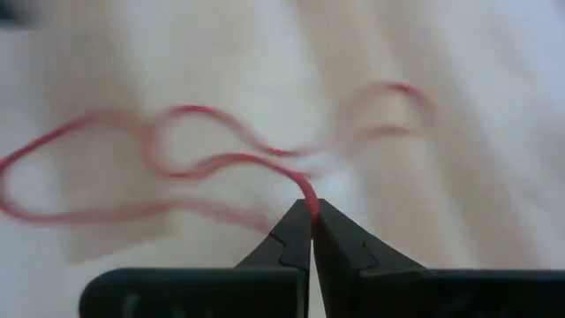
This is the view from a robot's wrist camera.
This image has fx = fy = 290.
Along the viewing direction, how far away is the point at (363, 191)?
144 mm, roughly.
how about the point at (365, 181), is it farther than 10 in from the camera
No
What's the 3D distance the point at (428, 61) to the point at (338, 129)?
Around 70 mm, point to point.
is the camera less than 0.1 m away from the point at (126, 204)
No
